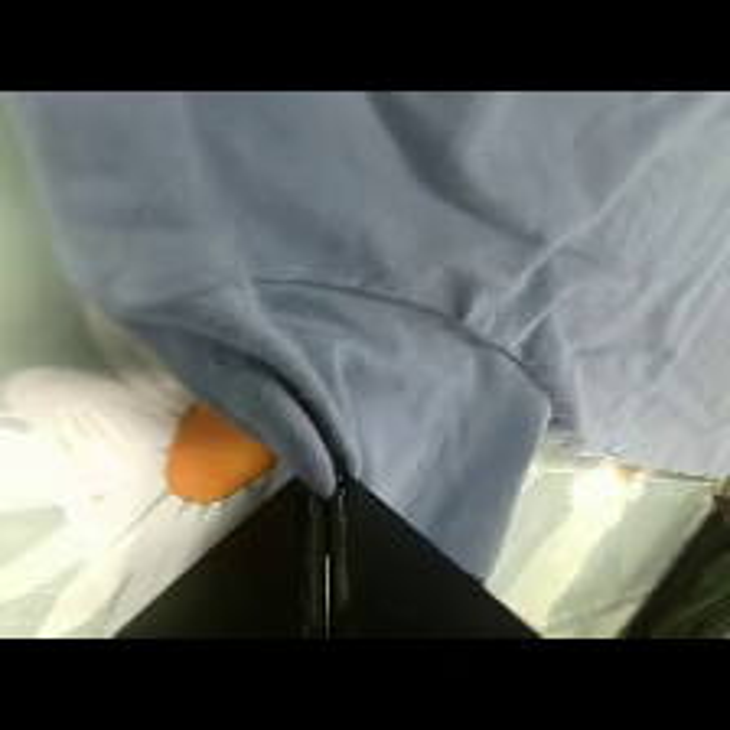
Which sits in front relative to the camera, the spot at pixel column 457, row 265 or the spot at pixel column 317, row 148? Tell me briefly.
the spot at pixel column 317, row 148
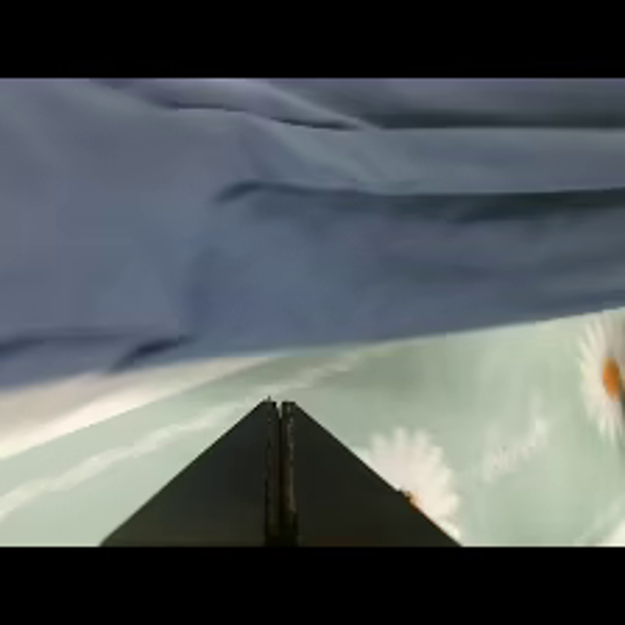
Which sits in front relative to the camera, the spot at pixel column 542, row 531 or the spot at pixel column 163, row 263? Tell me briefly.
the spot at pixel column 163, row 263
